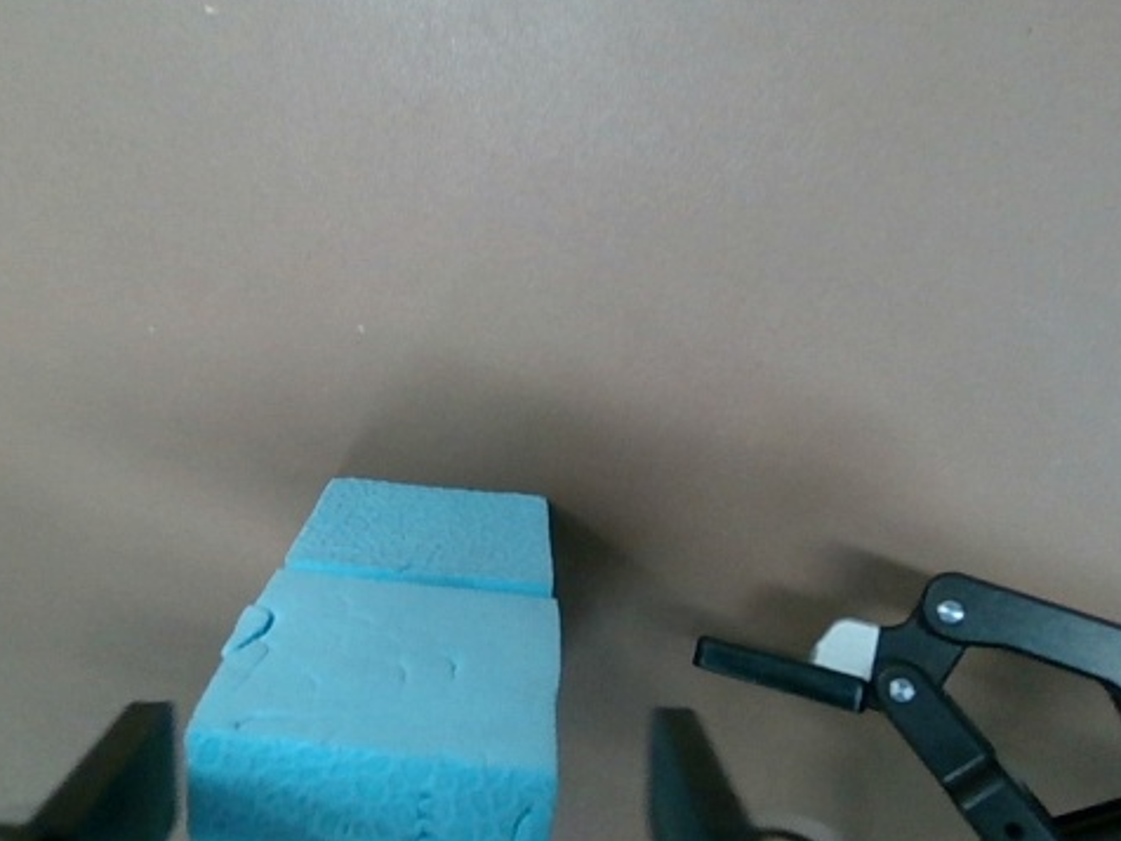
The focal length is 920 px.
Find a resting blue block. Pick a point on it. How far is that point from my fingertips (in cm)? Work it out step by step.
Where the fingertips would meet: pixel (414, 737), depth ≈ 16.4 cm
Resting blue block: pixel (373, 528), depth ≈ 21.6 cm
Forward = object depth − fingertip depth = 21.6 − 16.4 = 5.2 cm
Right of the fingertips ≈ -1.3 cm
Down from the fingertips ≈ -3.0 cm
Total distance = √(forward² + right² + down²) = √(5.2² + (-1.3)² + (-3.0)²) = 6.1 cm
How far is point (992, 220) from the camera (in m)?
0.231
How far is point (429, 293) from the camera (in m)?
0.239
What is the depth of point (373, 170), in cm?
23.2
